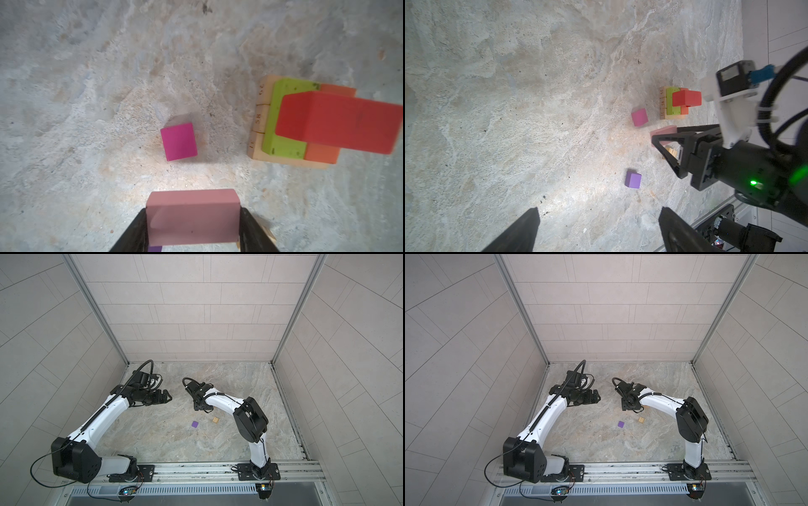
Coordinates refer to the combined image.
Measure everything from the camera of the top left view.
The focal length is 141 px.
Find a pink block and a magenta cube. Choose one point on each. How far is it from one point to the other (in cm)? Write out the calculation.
Pink block: pixel (193, 218), depth ~ 8.9 cm
Magenta cube: pixel (179, 141), depth ~ 13.2 cm
Difference in the image plane ~ 4.5 cm
Depth difference = 13.2 - 8.9 = 4.3 cm
Total distance = sqrt(difference in the image plane**2 + depth difference**2) = sqrt(4.5**2 + 4.3**2) = 6.2 cm
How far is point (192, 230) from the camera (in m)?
0.090
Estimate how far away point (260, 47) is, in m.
0.136
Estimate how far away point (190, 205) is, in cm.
8.9
